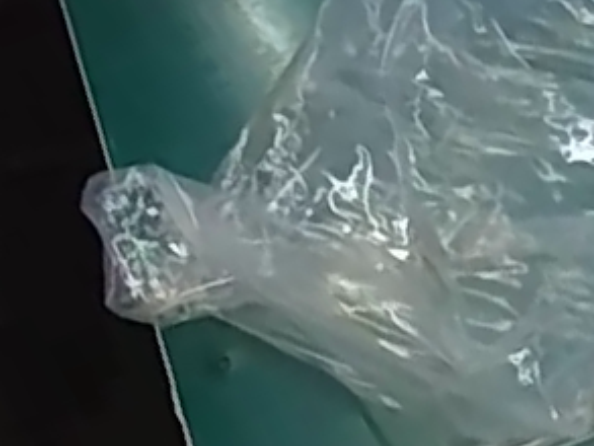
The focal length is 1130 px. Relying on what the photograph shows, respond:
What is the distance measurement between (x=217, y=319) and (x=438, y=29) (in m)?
0.235

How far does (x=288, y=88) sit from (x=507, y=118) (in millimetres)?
116

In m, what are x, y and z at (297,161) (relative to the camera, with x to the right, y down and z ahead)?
(0.001, -0.031, 0.574)

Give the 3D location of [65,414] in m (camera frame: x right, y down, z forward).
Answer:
(-0.227, 0.190, 1.179)

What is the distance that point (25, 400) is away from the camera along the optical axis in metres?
1.159

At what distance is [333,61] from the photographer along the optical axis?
640 mm

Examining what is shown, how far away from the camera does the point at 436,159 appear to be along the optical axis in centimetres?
57.7

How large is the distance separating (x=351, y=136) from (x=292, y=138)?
0.030 metres

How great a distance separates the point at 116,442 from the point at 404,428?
799 mm

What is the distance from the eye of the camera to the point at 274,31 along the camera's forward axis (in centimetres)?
69.3

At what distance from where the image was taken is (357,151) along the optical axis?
0.576 metres

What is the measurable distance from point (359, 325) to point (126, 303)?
102 mm

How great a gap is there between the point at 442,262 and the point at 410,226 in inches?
1.08

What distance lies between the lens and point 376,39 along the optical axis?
65.6 centimetres

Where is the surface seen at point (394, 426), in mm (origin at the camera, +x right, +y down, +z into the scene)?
(39, 81, 457)

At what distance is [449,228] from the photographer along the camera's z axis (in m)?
0.533

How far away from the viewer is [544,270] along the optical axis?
50.9cm

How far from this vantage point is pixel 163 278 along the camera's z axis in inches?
19.95
